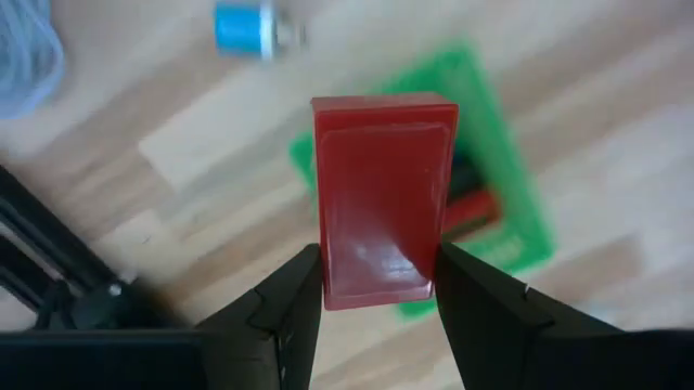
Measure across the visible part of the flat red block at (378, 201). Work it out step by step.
Real size ~ 3.4 cm
Edge pixels: (319, 204), (446, 199)
Apparent size = sqrt((446 - 319)**2 + (204 - 199)**2) = 127 px
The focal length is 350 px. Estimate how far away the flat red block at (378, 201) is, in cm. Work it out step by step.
Depth = focal length * real size / apparent size = 350 * 3.4 / 127 = 9.4 cm
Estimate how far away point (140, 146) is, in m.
0.266
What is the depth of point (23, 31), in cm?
21.6
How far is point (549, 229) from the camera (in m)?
0.290
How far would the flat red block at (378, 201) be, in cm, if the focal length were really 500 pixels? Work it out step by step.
Depth = focal length * real size / apparent size = 500 * 3.4 / 127 = 13.4 cm
